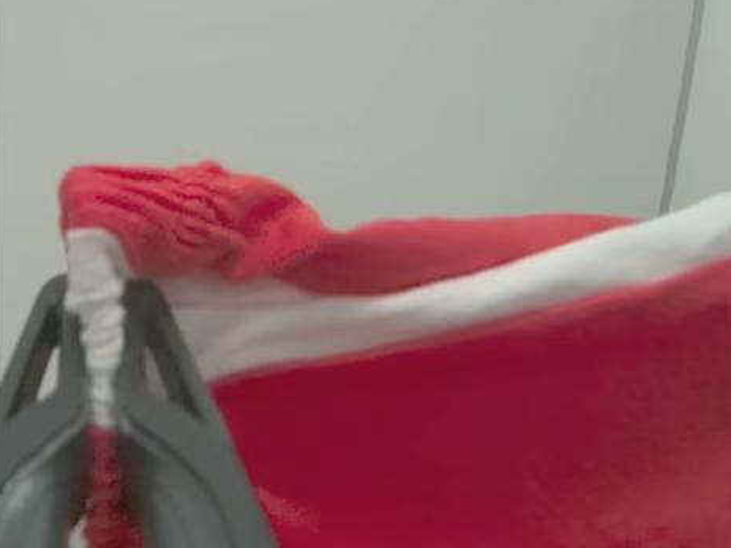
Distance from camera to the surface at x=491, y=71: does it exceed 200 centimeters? nope
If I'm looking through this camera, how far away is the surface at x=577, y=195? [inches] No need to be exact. 48 inches
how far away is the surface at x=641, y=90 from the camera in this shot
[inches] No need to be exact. 50 inches
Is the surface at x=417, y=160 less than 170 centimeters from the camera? yep
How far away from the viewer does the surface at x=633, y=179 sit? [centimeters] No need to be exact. 132 centimeters
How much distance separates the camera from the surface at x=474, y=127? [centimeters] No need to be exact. 102 centimeters
